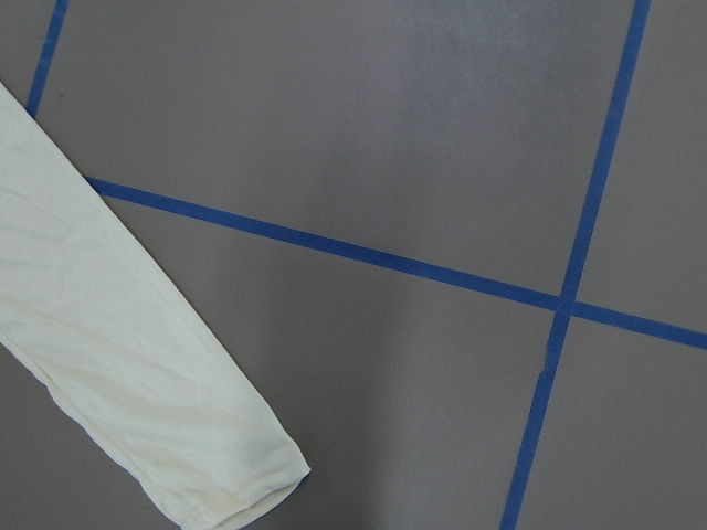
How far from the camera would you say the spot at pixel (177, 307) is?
14.1 inches
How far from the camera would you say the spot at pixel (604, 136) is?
13.2 inches
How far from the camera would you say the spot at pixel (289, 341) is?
13.9 inches
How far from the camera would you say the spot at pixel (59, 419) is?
14.5 inches
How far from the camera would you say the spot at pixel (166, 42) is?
14.4 inches
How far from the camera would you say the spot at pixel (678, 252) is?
13.0 inches
